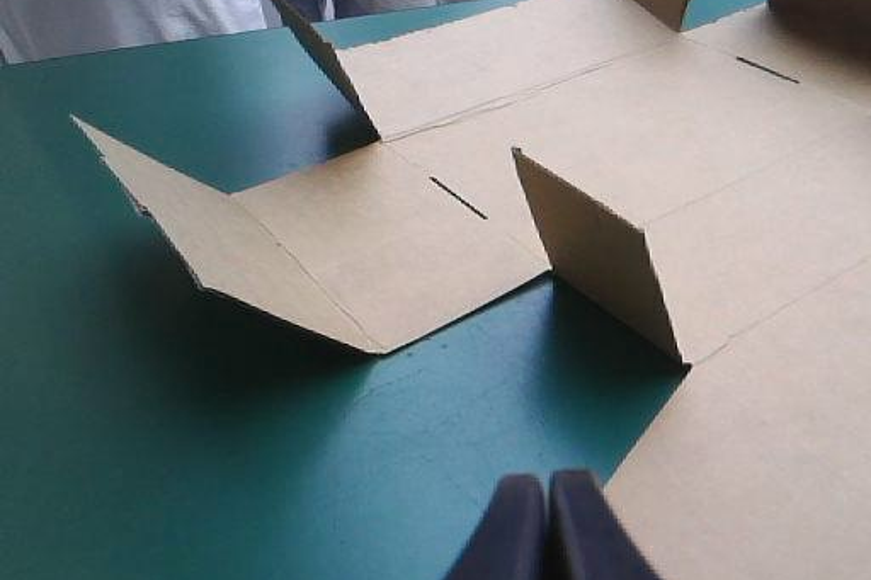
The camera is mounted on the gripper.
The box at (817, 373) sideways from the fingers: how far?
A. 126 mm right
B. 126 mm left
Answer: A
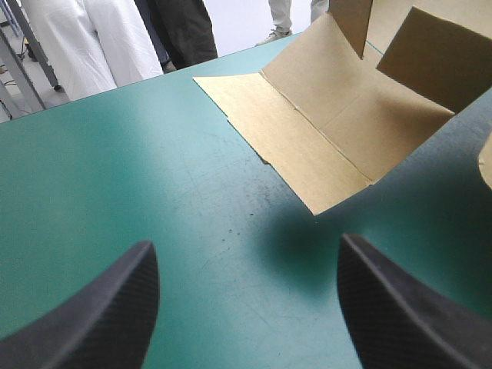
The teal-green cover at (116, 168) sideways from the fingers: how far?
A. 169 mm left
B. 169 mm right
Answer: A
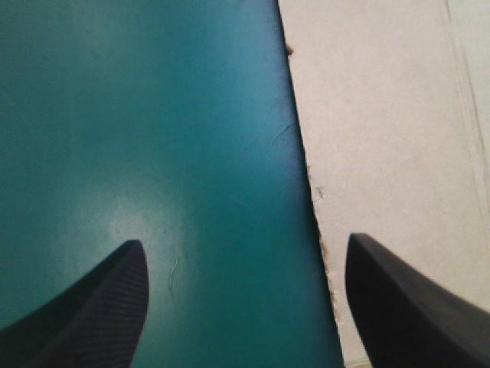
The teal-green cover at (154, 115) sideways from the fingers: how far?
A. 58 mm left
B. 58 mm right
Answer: A
